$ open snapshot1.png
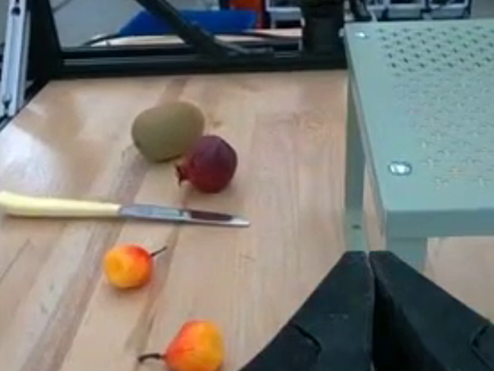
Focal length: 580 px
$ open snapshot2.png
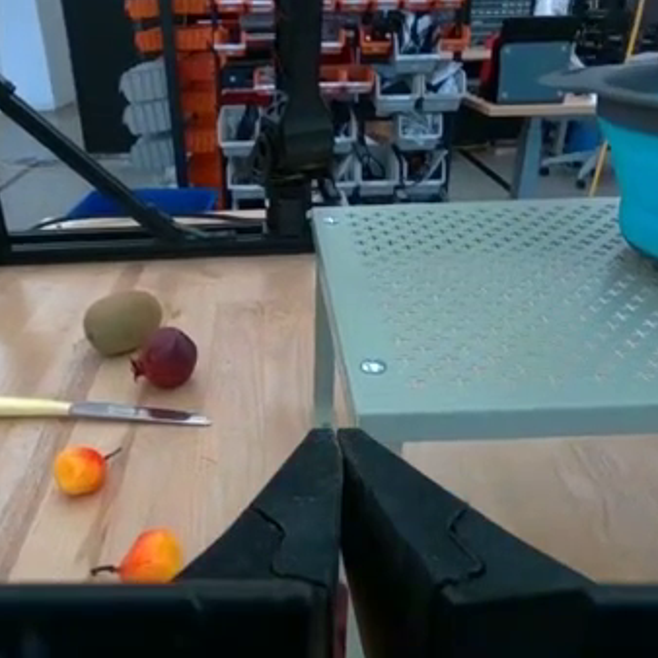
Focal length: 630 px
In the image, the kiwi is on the left.
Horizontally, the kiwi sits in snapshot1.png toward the left.
